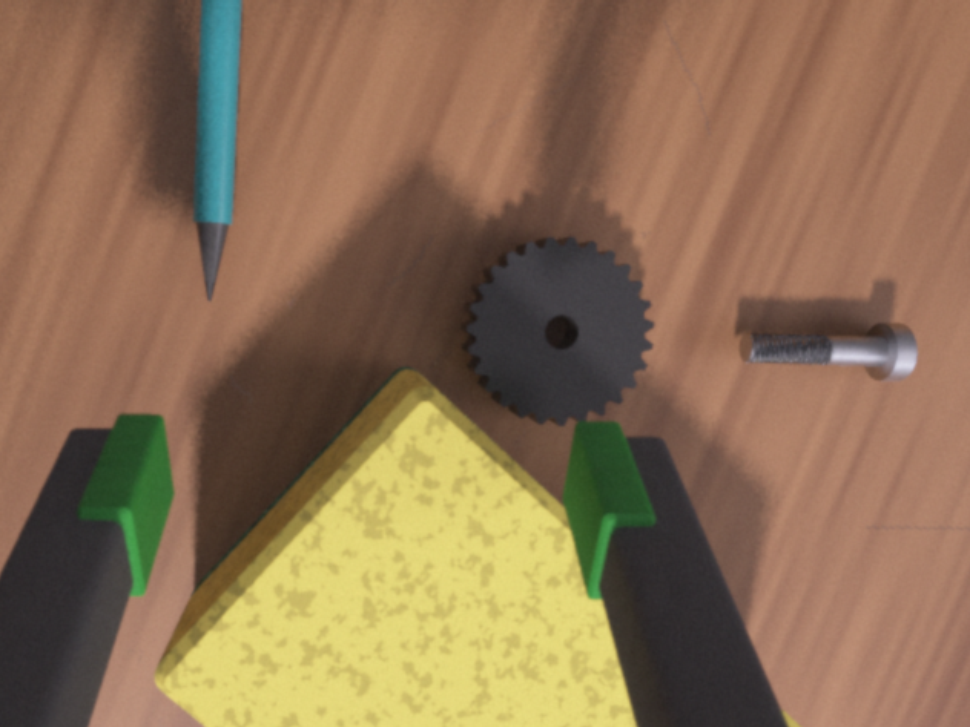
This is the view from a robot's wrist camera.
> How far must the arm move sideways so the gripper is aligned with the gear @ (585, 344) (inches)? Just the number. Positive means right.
1.5
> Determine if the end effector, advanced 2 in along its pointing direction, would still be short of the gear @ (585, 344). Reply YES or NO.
NO
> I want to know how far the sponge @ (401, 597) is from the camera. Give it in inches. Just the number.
5.3
